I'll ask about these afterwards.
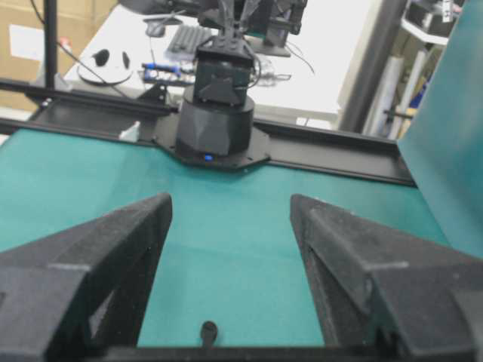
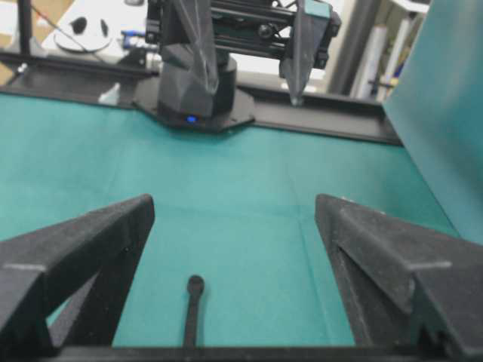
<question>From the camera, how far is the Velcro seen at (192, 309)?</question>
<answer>463 mm</answer>
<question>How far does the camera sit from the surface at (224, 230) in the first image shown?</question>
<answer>662 mm</answer>
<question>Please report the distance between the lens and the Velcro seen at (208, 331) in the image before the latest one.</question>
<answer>491 mm</answer>
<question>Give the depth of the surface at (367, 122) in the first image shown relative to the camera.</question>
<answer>3114 mm</answer>
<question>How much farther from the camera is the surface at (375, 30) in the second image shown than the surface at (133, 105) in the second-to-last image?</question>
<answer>1905 mm</answer>
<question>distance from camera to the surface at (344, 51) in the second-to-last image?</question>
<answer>2888 mm</answer>
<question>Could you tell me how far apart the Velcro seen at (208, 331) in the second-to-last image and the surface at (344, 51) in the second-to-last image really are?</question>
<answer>2660 mm</answer>
